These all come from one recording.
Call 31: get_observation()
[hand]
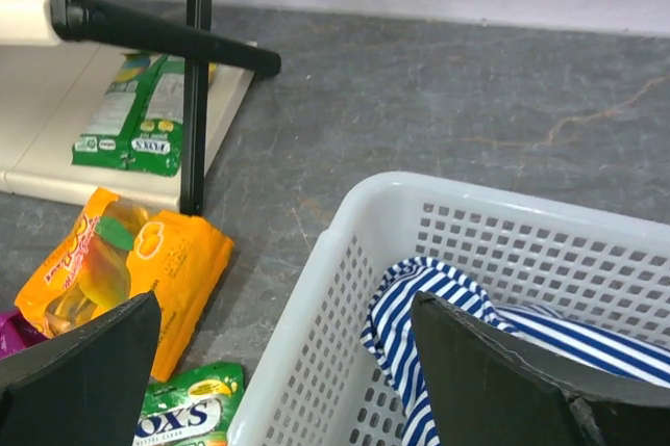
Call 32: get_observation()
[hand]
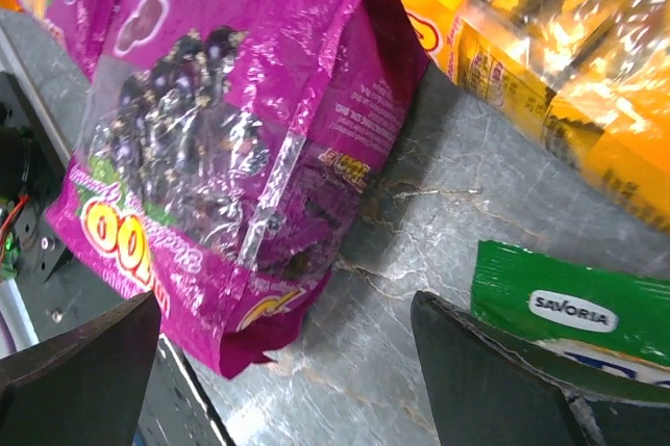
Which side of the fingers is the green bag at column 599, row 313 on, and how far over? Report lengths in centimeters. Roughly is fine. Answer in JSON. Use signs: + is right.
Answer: {"right_cm": 10}
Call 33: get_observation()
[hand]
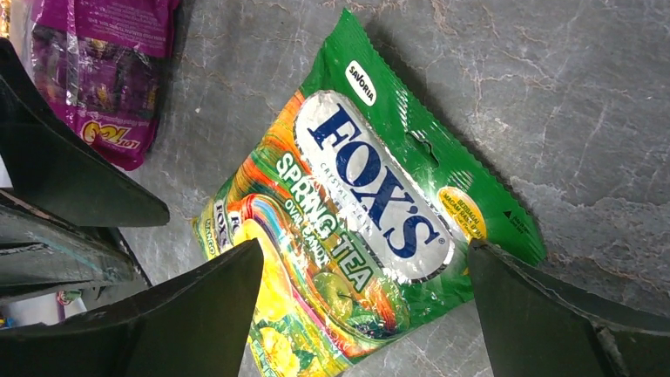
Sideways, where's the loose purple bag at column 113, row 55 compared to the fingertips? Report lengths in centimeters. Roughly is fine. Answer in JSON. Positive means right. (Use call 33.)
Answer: {"right_cm": -17}
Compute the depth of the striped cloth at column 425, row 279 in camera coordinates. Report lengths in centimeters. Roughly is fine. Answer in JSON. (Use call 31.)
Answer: {"answer_cm": 32}
